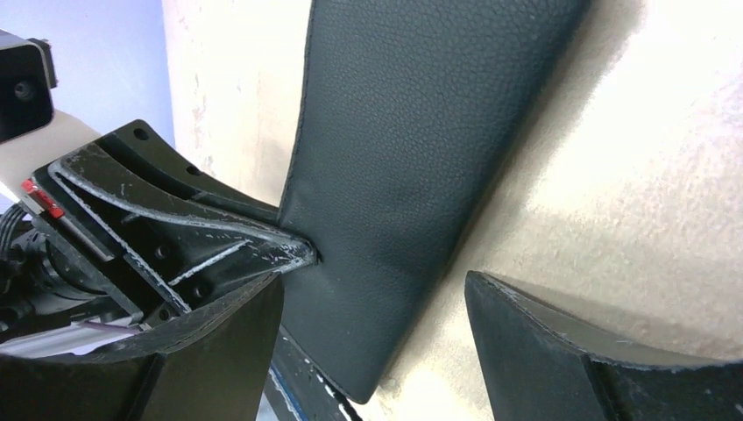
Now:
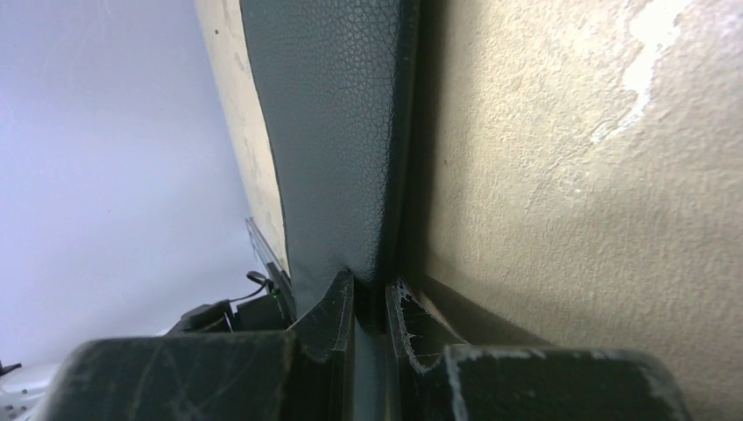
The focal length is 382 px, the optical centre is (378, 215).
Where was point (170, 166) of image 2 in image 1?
[87, 83]
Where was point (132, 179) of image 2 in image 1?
hidden
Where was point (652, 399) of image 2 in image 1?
on the gripper
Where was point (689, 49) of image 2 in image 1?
out of view
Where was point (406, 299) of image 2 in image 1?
on the gripper
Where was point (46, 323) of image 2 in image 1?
out of view
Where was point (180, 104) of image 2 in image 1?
[112, 16]
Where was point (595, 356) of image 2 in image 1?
on the gripper
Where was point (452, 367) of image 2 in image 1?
on the gripper
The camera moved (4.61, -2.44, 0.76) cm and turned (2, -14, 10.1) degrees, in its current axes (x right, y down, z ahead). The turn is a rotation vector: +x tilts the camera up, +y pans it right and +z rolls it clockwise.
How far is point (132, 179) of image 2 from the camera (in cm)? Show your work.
In image 1: hidden, so can't triangulate
Estimated depth ≈ 62.5 cm
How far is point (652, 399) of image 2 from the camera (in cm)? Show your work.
In image 1: it moves with the camera, so can't triangulate
Estimated depth ≈ 3.0 cm
